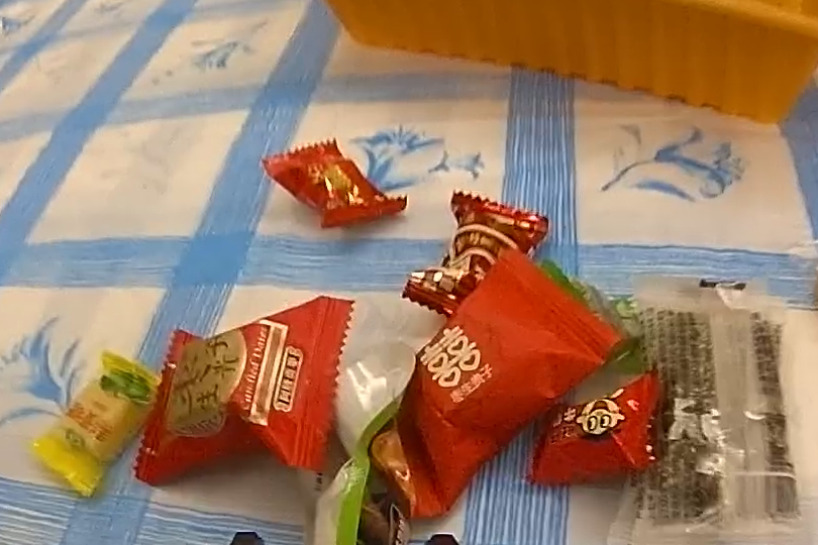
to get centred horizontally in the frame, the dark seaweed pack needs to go left.
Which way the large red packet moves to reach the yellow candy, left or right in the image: left.
